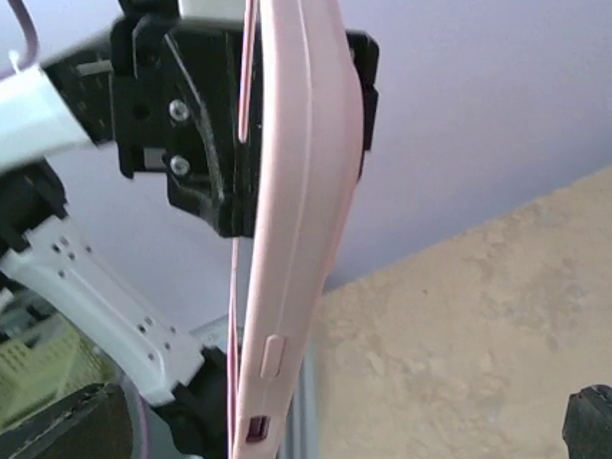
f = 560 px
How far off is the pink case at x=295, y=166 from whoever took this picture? Estimated at 7.8 centimeters.
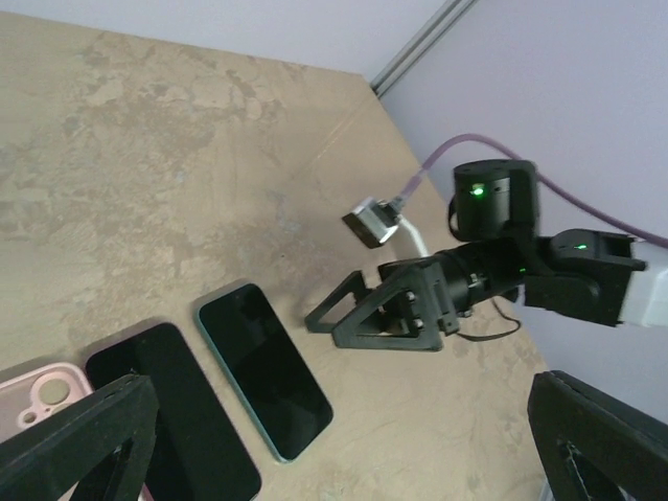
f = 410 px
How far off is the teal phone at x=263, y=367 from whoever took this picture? Estimated at 34.6 centimeters.
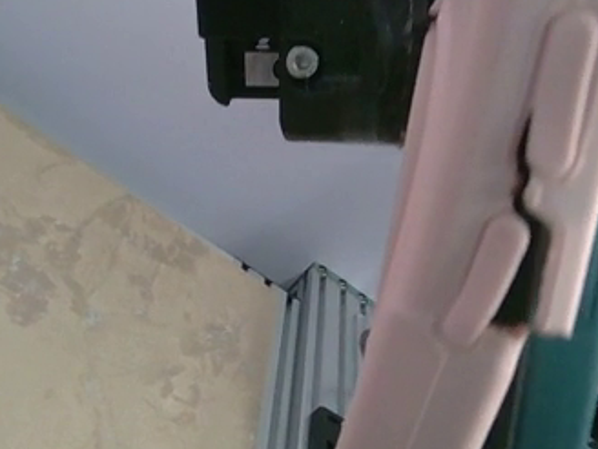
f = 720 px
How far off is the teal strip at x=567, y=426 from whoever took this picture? Estimated at 7.1 centimeters.
